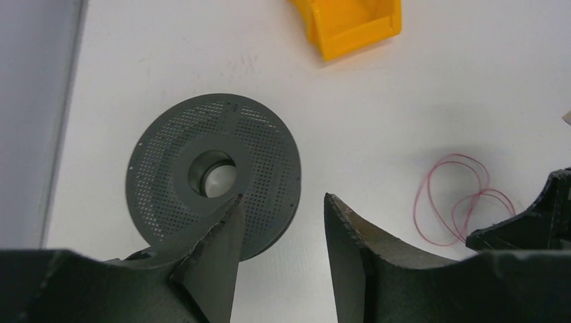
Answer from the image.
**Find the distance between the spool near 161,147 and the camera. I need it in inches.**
Somewhere near 13.6 inches.

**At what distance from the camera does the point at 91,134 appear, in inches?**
Depth: 17.1 inches.

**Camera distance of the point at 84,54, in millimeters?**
It's about 480 millimeters away.

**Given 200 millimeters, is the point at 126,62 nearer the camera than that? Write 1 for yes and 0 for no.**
0

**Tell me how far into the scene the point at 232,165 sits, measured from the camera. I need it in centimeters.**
Roughly 40.0 centimeters.

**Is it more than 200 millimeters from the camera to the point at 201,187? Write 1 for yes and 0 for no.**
1

